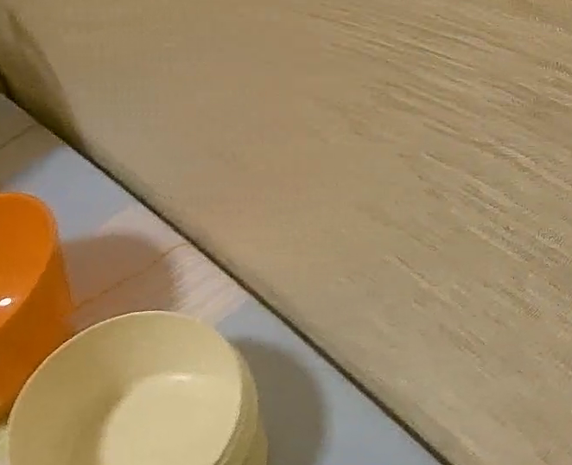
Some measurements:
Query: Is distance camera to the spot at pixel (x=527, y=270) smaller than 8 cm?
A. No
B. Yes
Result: A
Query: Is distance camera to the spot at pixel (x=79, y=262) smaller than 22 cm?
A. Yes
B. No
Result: B
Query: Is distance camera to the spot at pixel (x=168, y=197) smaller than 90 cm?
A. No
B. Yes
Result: B
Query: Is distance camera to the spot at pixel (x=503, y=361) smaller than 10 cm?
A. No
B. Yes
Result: A
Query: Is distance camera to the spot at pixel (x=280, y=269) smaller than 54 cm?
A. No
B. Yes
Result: B
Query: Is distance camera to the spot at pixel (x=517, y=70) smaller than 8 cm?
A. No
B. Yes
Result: A
